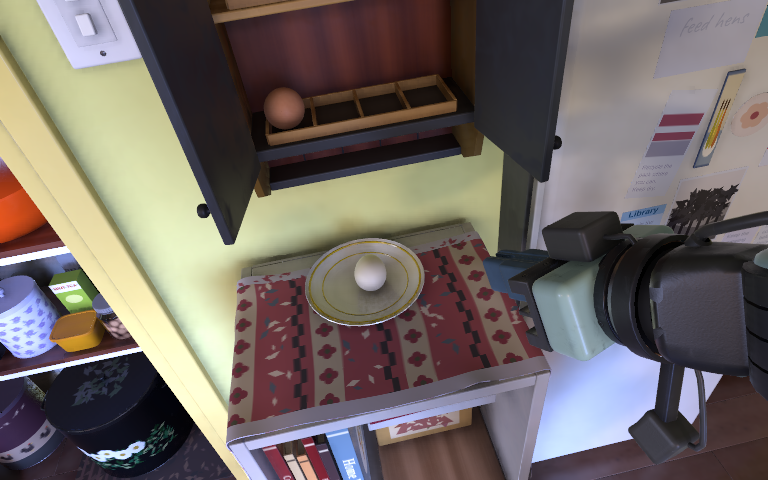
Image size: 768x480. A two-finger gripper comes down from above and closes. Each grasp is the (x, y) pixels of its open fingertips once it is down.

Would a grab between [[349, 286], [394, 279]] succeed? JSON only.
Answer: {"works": true}

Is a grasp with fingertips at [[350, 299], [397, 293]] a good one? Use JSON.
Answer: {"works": false, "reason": "slips"}

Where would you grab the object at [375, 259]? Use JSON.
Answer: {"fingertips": [[348, 284], [394, 275]]}

